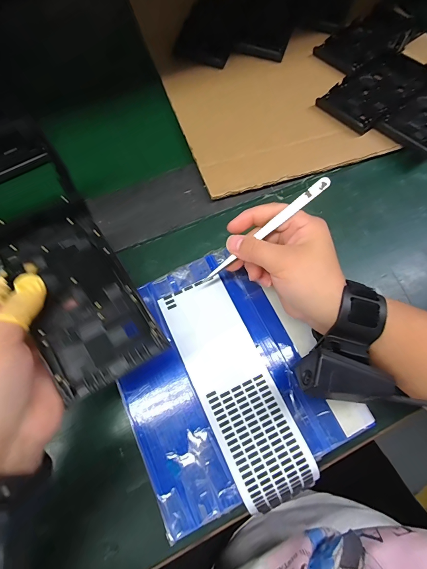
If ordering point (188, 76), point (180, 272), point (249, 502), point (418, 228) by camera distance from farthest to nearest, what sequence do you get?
point (188, 76), point (418, 228), point (180, 272), point (249, 502)

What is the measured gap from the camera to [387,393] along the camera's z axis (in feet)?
0.75

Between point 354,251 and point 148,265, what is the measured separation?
227 millimetres

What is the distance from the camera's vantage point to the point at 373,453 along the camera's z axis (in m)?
0.42

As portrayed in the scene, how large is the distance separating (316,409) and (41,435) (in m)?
0.21

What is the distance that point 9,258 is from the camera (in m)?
0.23

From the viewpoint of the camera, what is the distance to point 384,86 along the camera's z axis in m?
0.42

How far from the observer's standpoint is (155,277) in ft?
0.99

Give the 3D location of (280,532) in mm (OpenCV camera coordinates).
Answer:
(73, 270, 323)

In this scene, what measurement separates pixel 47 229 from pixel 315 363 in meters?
0.24

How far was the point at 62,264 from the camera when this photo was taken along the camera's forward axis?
0.23m

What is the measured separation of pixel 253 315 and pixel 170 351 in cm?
8.7

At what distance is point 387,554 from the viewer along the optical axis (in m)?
0.21

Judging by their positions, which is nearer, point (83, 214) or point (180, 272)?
point (83, 214)

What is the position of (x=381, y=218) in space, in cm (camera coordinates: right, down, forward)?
(20.0, -7.8, 35.1)

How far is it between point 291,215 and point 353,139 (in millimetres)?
223

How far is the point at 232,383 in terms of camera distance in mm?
266

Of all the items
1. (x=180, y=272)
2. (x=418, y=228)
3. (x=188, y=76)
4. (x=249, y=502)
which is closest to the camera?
(x=249, y=502)

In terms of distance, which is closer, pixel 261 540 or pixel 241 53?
pixel 261 540

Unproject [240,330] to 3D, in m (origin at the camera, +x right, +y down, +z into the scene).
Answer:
(0.026, 0.043, 0.282)

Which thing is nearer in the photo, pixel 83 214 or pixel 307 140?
pixel 83 214

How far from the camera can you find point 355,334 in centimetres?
22.9

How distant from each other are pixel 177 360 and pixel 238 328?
64mm
